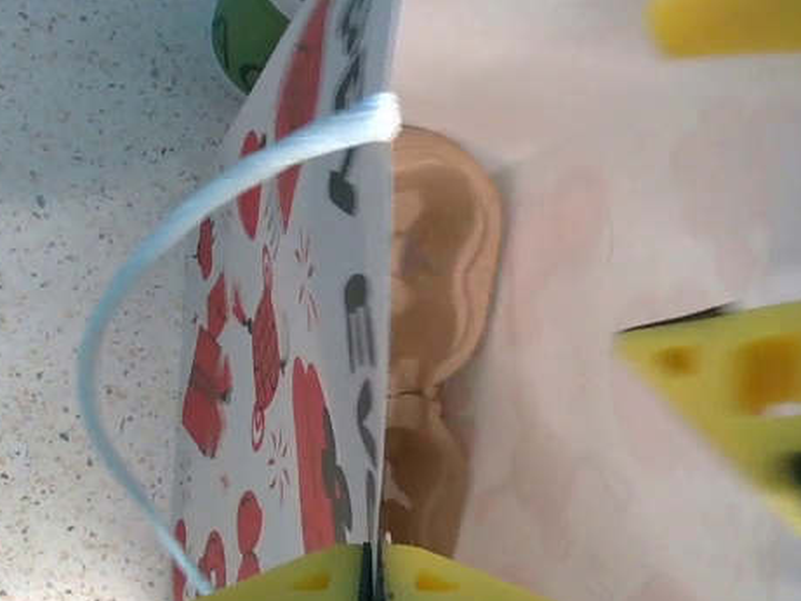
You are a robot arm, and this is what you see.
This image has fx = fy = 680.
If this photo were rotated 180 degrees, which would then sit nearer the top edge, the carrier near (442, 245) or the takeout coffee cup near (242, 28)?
the carrier
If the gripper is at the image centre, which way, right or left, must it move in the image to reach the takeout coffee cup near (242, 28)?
left
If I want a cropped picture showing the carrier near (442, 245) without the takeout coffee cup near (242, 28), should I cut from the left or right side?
left
